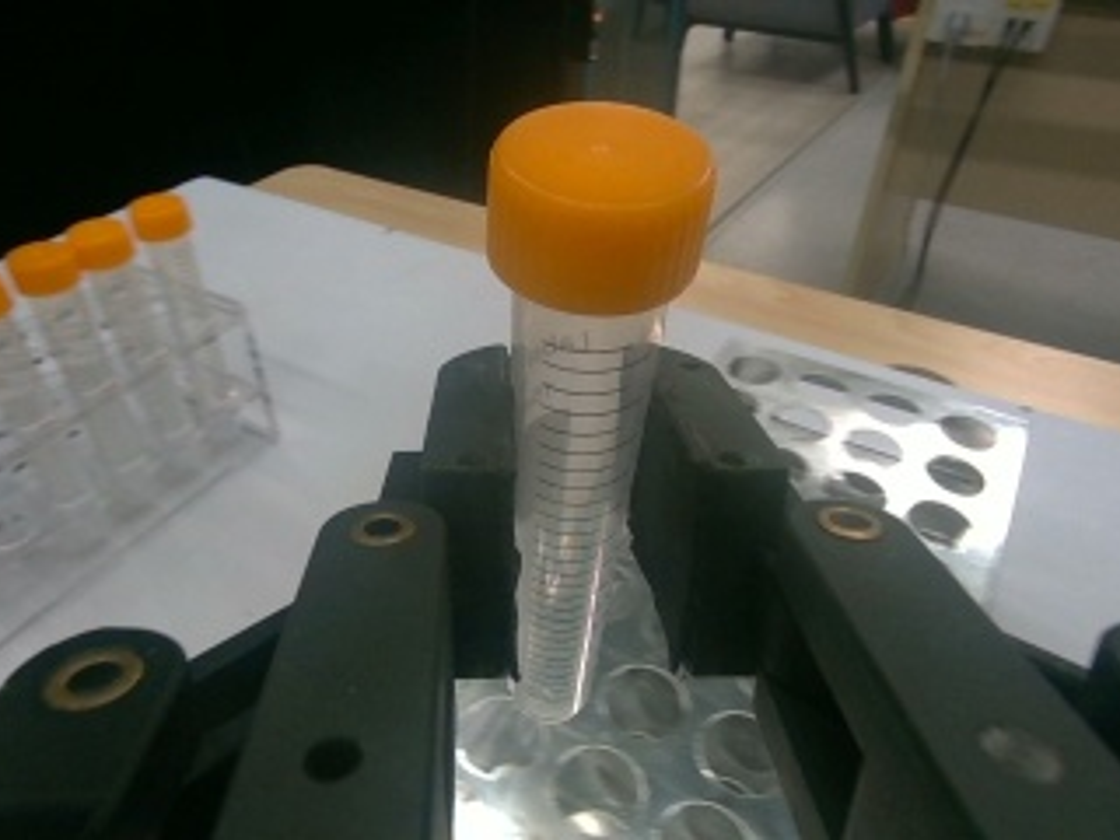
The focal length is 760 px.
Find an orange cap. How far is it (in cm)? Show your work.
Pixel: (596, 166)
Edge pixels: (488, 208), (708, 208)
Apparent size = 708 - 488 = 220 px
Real size ≈ 1.9 cm
Distance = focal length * real size / apparent size = 760 * 1.9 / 220 = 6.6 cm
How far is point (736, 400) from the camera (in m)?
0.089
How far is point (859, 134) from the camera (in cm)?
266.8
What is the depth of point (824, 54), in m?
3.532
